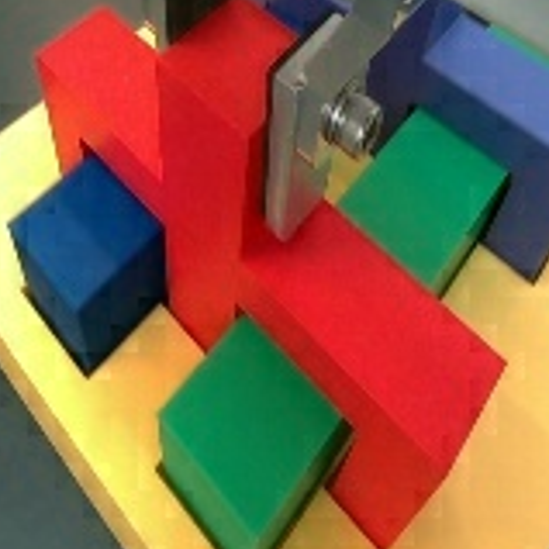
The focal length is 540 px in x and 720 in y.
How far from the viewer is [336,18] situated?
0.12 meters

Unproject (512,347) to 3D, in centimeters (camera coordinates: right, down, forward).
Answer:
(8.4, 1.9, 20.3)

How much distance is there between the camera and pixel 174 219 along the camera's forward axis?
15.7 centimetres

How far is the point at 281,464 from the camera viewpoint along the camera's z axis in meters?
0.14

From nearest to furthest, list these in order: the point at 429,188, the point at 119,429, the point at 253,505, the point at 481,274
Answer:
the point at 253,505, the point at 119,429, the point at 429,188, the point at 481,274

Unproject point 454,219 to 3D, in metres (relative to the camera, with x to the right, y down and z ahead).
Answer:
(0.059, -0.014, 0.188)

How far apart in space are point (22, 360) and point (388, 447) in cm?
12.1

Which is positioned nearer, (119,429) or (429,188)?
(119,429)

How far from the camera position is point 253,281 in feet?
0.46

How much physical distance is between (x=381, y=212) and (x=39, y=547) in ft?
0.52

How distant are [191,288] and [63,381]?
50mm

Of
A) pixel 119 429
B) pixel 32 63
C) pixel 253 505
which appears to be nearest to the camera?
pixel 253 505

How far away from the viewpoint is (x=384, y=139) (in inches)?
9.19

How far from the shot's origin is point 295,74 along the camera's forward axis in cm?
10.8

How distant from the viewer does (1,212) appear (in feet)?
0.66

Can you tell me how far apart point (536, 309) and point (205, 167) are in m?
0.14

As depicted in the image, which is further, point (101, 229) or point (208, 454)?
point (101, 229)

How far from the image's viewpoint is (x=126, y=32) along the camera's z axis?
0.18m

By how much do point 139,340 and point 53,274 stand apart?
0.04 meters

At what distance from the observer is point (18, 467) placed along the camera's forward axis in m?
0.21

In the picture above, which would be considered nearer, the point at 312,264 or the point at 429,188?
the point at 312,264

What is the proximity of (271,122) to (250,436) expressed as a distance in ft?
0.21

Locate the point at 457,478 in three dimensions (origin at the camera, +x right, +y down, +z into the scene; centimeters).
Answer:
(5.7, 4.8, 17.7)
